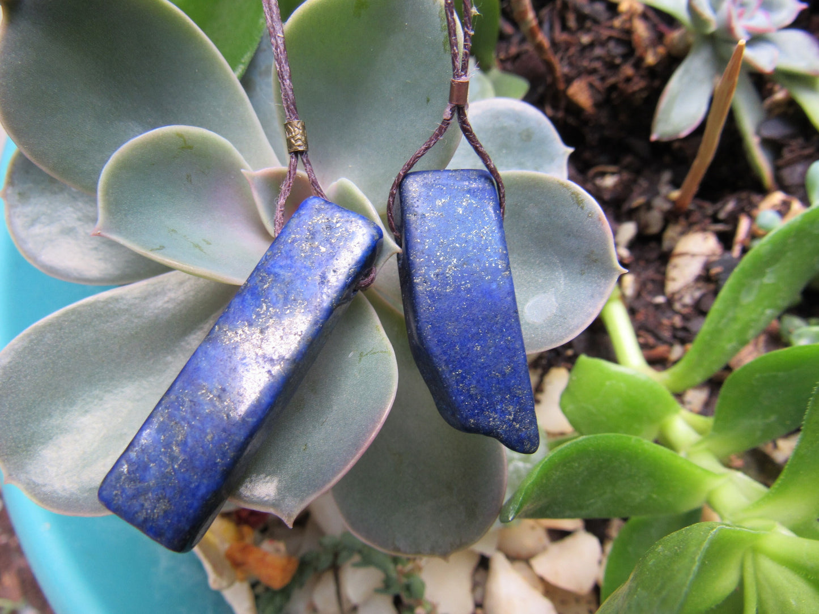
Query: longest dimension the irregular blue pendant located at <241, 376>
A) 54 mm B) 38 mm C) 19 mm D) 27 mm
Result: B
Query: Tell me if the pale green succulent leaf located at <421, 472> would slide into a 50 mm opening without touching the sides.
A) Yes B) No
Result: A
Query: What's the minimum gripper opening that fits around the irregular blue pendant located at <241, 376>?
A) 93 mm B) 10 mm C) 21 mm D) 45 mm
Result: B
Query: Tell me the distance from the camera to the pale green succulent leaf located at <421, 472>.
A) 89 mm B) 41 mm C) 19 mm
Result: A
